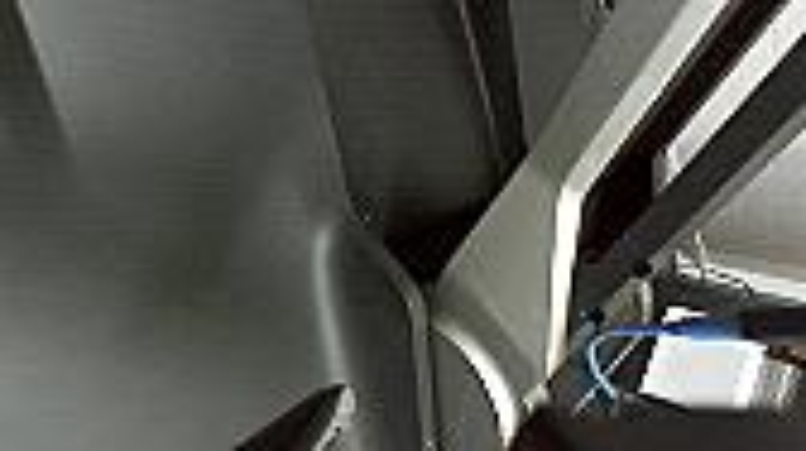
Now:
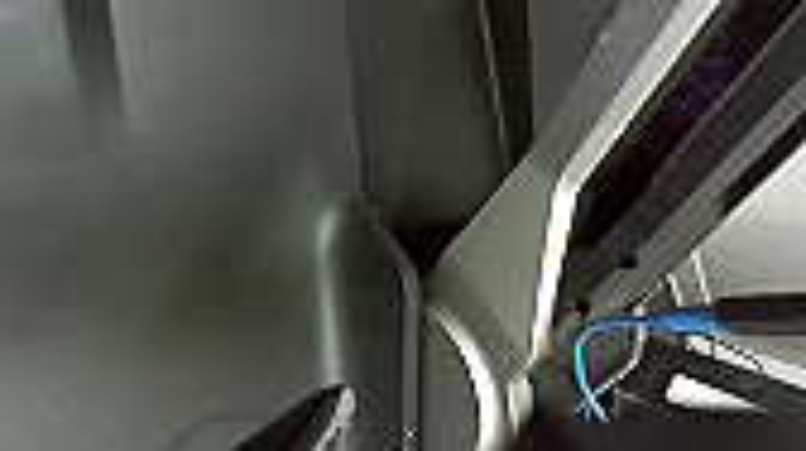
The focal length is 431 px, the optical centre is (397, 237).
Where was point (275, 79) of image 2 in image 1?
[243, 105]
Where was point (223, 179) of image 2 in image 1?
[203, 227]
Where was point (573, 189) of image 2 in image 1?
[577, 197]
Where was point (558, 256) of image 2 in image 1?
[568, 265]
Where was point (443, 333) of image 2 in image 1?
[453, 347]
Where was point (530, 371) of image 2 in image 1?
[548, 379]
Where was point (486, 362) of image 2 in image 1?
[504, 377]
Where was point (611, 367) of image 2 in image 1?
[622, 343]
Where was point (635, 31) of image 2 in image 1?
[638, 28]
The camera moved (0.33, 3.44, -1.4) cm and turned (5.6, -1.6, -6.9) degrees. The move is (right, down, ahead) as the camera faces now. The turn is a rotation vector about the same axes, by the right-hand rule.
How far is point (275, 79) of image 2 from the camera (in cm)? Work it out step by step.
In image 1: (243, 105)
Lens distortion: small
With the camera's turn undone = (243, 105) rotated by (-5.6, 1.6, 6.9) degrees = (274, 135)
Shift in y = 135 - 79 = 56 px
Pixels from centre = 135 - 237 = -102 px
Depth = (focal length * move down - pixels from centre * move ahead) / shift = (431 * 3.44 - (-102) * (-1.4)) / 56 = (1482.64 - 142.8) / 56 = 1339.84 / 56 = 23.9 cm
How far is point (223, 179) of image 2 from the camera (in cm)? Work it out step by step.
In image 1: (203, 227)
Lens distortion: small
With the camera's turn undone = (203, 227) rotated by (-5.6, 1.6, 6.9) degrees = (217, 247)
Shift in y = 247 - 179 = 68 px
Pixels from centre = 247 - 237 = 10 px
Depth = (focal length * move down - pixels from centre * move ahead) / shift = (431 * 3.44 - 10 * (-1.4)) / 68 = (1482.64 - (-14)) / 68 = 1496.64 / 68 = 22.0 cm
